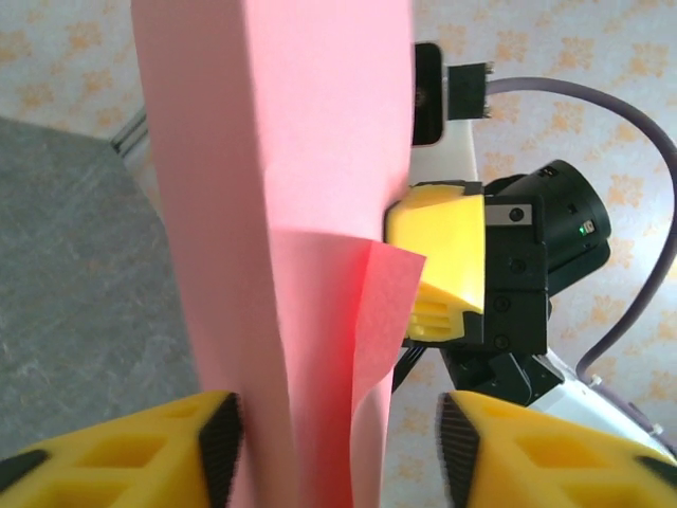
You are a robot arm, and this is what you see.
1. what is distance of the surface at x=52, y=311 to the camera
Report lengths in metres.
0.476 metres
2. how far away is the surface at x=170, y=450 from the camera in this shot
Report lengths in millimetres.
65 millimetres
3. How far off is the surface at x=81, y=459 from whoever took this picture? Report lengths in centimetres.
6.2 centimetres
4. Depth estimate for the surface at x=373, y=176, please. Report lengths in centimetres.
10.3 centimetres
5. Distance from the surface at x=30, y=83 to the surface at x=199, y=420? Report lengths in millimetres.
733 millimetres
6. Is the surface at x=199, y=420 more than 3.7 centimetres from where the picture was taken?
Yes
